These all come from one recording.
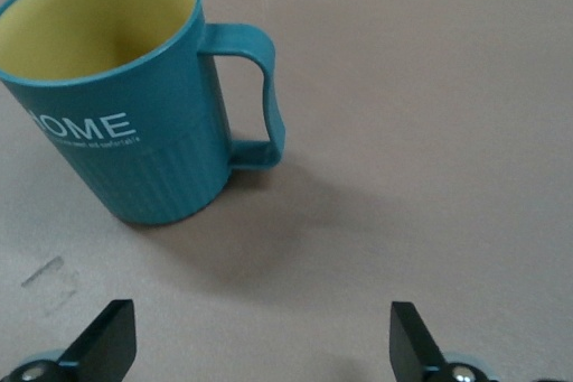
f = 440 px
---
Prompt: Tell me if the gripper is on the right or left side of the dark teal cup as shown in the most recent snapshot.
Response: Right.

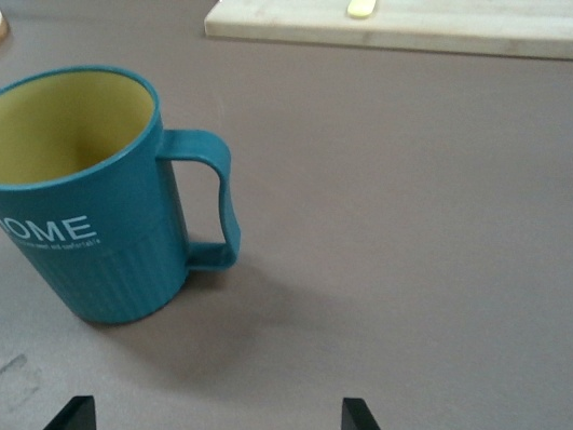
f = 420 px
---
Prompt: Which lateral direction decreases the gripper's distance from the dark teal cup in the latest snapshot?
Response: Left.

